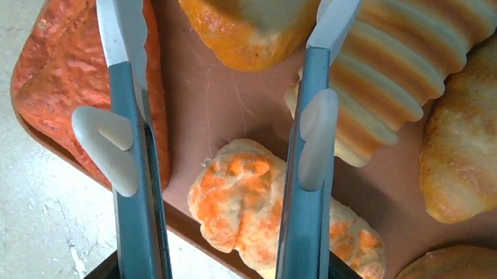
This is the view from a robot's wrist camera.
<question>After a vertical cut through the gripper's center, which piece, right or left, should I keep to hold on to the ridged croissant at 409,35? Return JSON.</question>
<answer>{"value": "right"}</answer>
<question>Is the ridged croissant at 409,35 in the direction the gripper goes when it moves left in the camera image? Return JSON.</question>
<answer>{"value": "no"}</answer>
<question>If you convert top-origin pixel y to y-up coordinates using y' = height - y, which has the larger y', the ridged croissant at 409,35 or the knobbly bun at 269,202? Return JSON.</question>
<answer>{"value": "the ridged croissant"}</answer>
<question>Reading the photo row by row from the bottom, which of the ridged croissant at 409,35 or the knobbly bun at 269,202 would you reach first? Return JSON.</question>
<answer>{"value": "the knobbly bun"}</answer>
